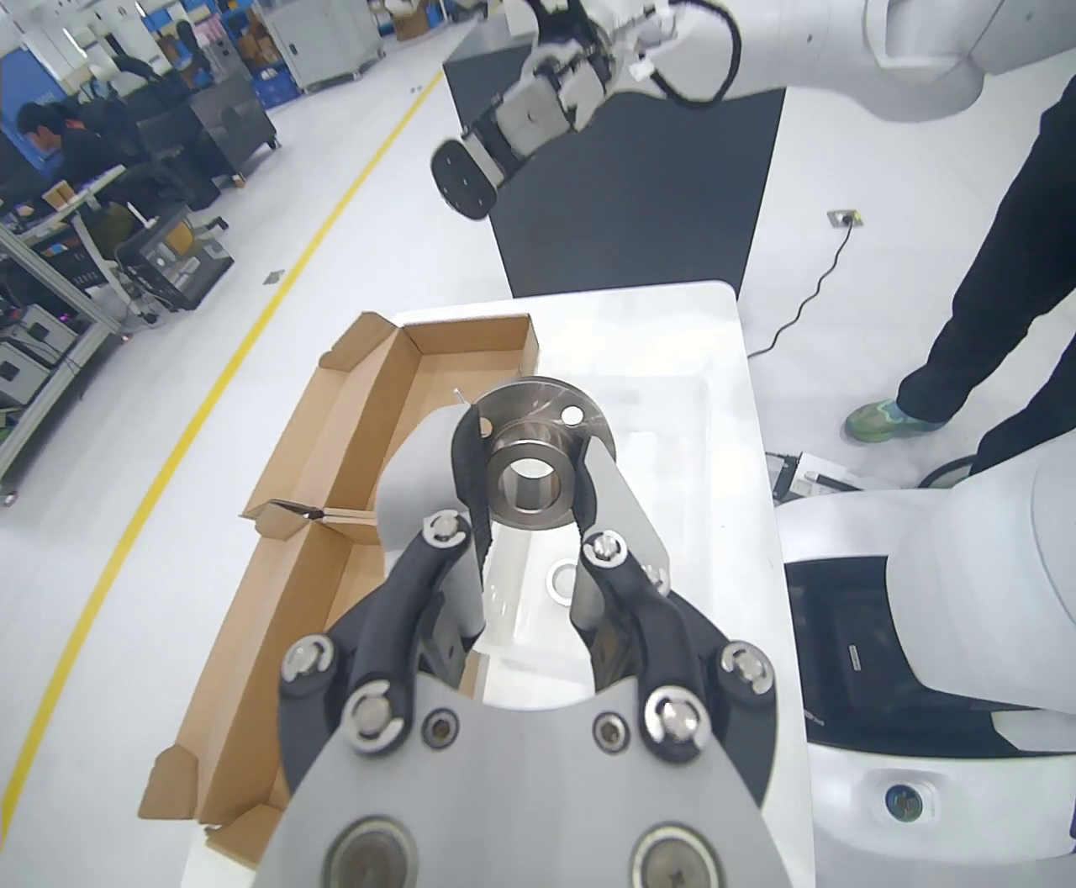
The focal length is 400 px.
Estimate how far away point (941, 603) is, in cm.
31.4
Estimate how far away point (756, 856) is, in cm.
4.7
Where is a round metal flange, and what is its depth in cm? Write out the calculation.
Pixel: (540, 420)
Endpoints: (538, 377), (559, 527)
Apparent size = sqrt((559 - 538)^2 + (527 - 377)^2) = 151 px
Actual size: about 5.2 cm
Depth = focal length * actual size / apparent size = 400 * 5.2 / 151 = 13.8 cm
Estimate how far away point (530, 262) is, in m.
1.29
